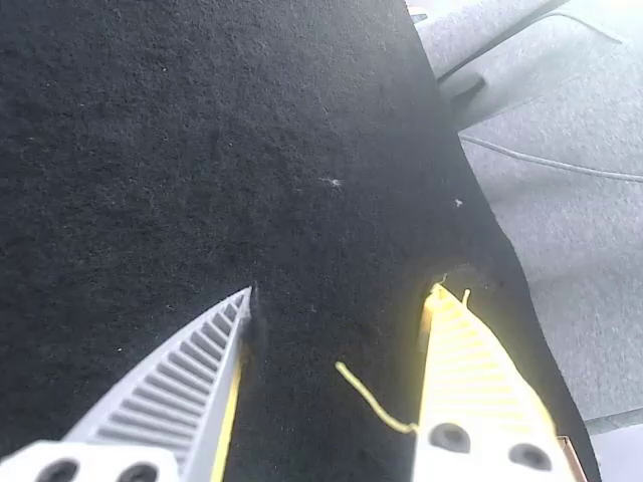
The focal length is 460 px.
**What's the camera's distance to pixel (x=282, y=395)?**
around 19.6cm

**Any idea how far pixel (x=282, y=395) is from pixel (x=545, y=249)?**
around 42.2cm

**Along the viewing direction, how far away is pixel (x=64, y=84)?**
around 17.0cm

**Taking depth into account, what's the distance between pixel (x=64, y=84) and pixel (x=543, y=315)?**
around 55.1cm

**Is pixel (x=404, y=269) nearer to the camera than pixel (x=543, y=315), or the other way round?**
pixel (x=404, y=269)

